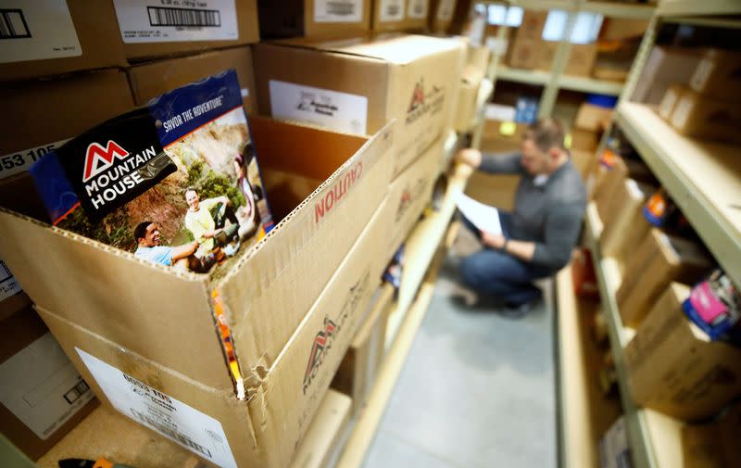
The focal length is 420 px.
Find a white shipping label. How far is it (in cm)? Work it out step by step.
Position in the image: (320, 107)
Opposite edges: (270, 95), (367, 118)
Size in the image = √((367 − 270)² + (118 − 95)²) = 100 px
Actual size ≈ 17.7 cm
Distance = focal length × actual size / size in the image = 420 × 17.7 / 100 = 74.3 cm
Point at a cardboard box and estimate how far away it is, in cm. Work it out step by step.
Position in the image: (366, 85)
Opposite edges: (257, 76), (457, 94)
Size in the image = √((457 − 257)² + (94 − 76)²) = 201 px
Actual size ≈ 35.6 cm
Distance = focal length × actual size / size in the image = 420 × 35.6 / 201 = 74.4 cm
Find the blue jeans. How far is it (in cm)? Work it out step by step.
Position in the image: (501, 271)
Opposite edges: (461, 218), (534, 298)
Size in the image = √((534 − 461)² + (298 − 218)²) = 108 px
Actual size ≈ 44.8 cm
Distance = focal length × actual size / size in the image = 420 × 44.8 / 108 = 174.2 cm
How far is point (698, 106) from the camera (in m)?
1.176
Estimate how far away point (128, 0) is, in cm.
51.6
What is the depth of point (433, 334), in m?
1.663
